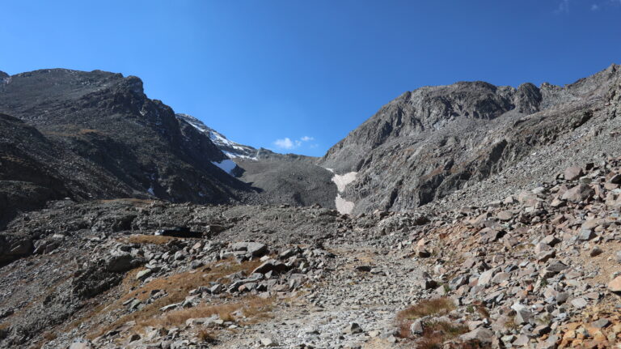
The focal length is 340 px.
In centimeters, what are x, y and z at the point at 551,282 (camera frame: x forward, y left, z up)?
(987, -699, -312)

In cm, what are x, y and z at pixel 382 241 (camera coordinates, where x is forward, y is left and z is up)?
(3070, -654, -607)

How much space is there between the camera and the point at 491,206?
2519cm

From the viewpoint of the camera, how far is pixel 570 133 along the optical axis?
59.2 metres

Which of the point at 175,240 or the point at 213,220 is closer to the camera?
the point at 175,240

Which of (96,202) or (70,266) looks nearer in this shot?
(70,266)

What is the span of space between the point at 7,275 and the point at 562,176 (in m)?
52.8

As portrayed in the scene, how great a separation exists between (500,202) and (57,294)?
36199 mm

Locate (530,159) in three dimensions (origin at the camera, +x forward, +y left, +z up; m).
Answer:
(47.66, -30.81, 2.04)

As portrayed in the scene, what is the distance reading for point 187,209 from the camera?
58031 mm

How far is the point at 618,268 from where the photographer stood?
940 centimetres

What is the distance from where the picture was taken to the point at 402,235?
100 feet

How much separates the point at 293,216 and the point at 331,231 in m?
9.26

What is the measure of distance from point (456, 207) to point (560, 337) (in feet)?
103

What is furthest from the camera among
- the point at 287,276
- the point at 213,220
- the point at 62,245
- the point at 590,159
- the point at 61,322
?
the point at 213,220

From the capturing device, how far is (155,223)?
164ft

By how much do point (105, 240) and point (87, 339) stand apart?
2482 cm

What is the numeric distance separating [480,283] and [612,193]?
9.31 metres

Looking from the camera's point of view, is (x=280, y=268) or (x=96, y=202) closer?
(x=280, y=268)

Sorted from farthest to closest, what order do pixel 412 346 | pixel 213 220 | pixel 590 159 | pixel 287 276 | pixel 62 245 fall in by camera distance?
pixel 213 220
pixel 62 245
pixel 590 159
pixel 287 276
pixel 412 346

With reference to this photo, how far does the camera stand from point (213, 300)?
18.9m

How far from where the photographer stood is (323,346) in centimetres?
1066

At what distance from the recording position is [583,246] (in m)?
11.6
